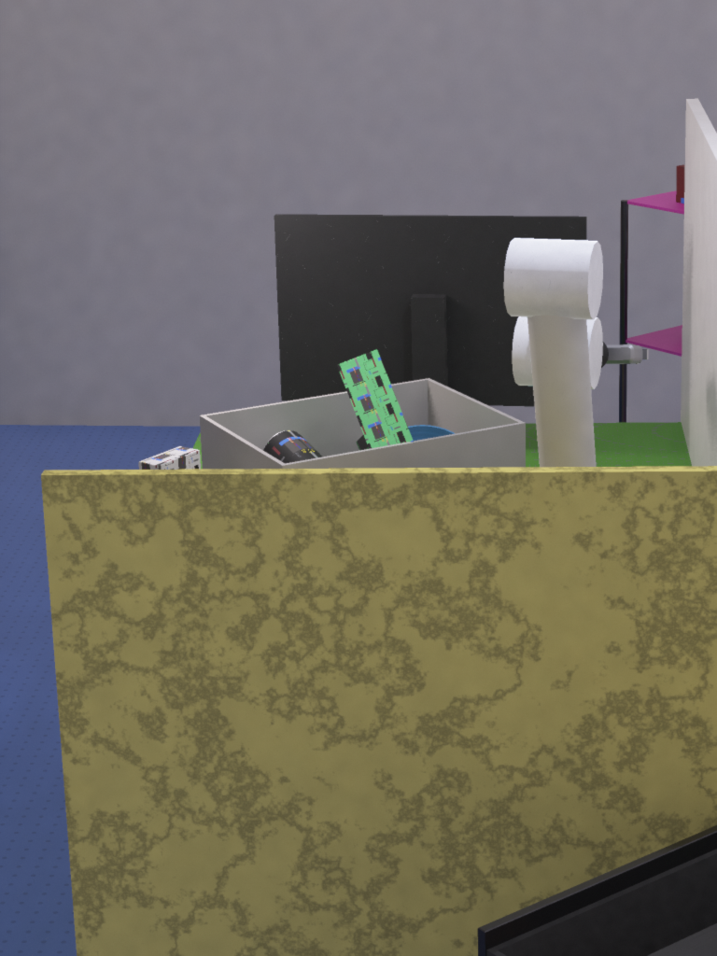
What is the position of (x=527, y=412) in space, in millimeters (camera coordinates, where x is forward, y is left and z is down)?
(6355, -483, -188)

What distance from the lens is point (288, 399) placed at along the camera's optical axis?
12.335 feet

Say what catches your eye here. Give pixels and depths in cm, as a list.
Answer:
- monitor [402,299]: 367.1 cm

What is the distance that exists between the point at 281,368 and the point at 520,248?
3.155 ft

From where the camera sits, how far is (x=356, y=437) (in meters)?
3.538

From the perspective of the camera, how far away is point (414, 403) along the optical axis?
357.0cm

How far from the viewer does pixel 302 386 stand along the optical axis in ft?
12.299

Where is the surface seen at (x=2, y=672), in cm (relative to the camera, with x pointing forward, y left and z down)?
(475.3, 76.0, 41.5)

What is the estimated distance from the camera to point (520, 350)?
10.194ft

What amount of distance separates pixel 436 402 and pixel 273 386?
2.897 metres

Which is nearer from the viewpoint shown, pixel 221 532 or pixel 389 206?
pixel 221 532

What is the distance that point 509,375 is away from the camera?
12.071 ft

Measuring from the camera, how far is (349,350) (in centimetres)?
371.5

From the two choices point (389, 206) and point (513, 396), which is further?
point (389, 206)

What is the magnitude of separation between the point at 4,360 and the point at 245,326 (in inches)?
28.54

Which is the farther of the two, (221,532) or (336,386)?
(336,386)

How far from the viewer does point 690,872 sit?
2.537 meters

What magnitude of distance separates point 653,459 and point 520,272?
93.4 centimetres
